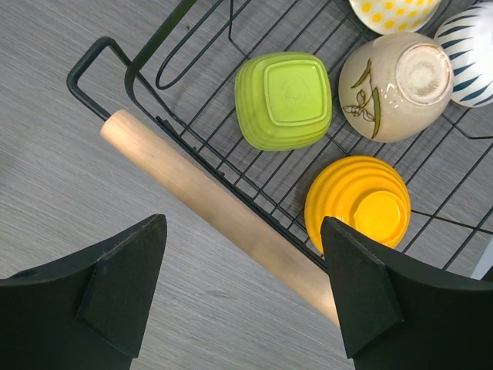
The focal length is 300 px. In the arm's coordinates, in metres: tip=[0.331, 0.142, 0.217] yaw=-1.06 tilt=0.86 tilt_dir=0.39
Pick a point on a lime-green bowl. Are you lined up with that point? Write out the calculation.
Lime-green bowl: at (283, 100)
Spot straight below the gripper: (240, 219)
Error right in the picture ≈ 0.055 m
Error up in the picture ≈ 0.093 m
Picture right, in the arm's axes = (cos(yaw), sin(yaw)) = (cos(-1.06), sin(-1.06)) = (0.489, -0.872)
Picture up, in the arm's axes = (-sin(yaw), cos(yaw)) = (0.872, 0.489)
Move = error right × picture right + error up × picture up = 0.055 × (0.489, -0.872) + 0.093 × (0.872, 0.489) = (0.108, -0.002) m
Target = tip + move = (0.331, 0.142) + (0.108, -0.002) = (0.439, 0.140) m
Distance to move = √(0.108² + (-0.002)²) = 0.108 m
Lined up (within 0.02 m)? 0.108 ≥ 0.02, so no
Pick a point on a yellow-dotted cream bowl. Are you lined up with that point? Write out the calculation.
Yellow-dotted cream bowl: at (394, 12)
Spot straight below the gripper: (240, 219)
Error right in the picture ≈ 0.184 m
Error up in the picture ≈ 0.201 m
Picture right, in the arm's axes = (cos(yaw), sin(yaw)) = (cos(-1.06), sin(-1.06)) = (0.489, -0.872)
Picture up, in the arm's axes = (-sin(yaw), cos(yaw)) = (0.872, 0.489)
Move = error right × picture right + error up × picture up = 0.184 × (0.489, -0.872) + 0.201 × (0.872, 0.489) = (0.265, -0.062) m
Target = tip + move = (0.331, 0.142) + (0.265, -0.062) = (0.596, 0.080) m
Distance to move = √(0.265² + (-0.062)²) = 0.272 m
Lined up (within 0.02 m)? 0.272 ≥ 0.02, so no
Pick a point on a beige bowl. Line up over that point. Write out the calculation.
Beige bowl: at (394, 85)
Spot straight below the gripper: (240, 219)
Error right in the picture ≈ 0.161 m
Error up in the picture ≈ 0.111 m
Picture right, in the arm's axes = (cos(yaw), sin(yaw)) = (cos(-1.06), sin(-1.06)) = (0.489, -0.872)
Picture up, in the arm's axes = (-sin(yaw), cos(yaw)) = (0.872, 0.489)
Move = error right × picture right + error up × picture up = 0.161 × (0.489, -0.872) + 0.111 × (0.872, 0.489) = (0.176, -0.086) m
Target = tip + move = (0.331, 0.142) + (0.176, -0.086) = (0.507, 0.056) m
Distance to move = √(0.176² + (-0.086)²) = 0.196 m
Lined up already (within 0.02 m)? 0.196 ≥ 0.02, so no
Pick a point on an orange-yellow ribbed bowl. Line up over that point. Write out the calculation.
Orange-yellow ribbed bowl: at (358, 201)
Spot straight below the gripper: (240, 219)
Error right in the picture ≈ 0.134 m
Error up in the picture ≈ -0.002 m
Picture right, in the arm's axes = (cos(yaw), sin(yaw)) = (cos(-1.06), sin(-1.06)) = (0.489, -0.872)
Picture up, in the arm's axes = (-sin(yaw), cos(yaw)) = (0.872, 0.489)
Move = error right × picture right + error up × picture up = 0.134 × (0.489, -0.872) + (-0.002) × (0.872, 0.489) = (0.064, -0.118) m
Target = tip + move = (0.331, 0.142) + (0.064, -0.118) = (0.395, 0.024) m
Distance to move = √(0.064² + (-0.118)²) = 0.134 m
Lined up already (within 0.02 m)? 0.134 ≥ 0.02, so no
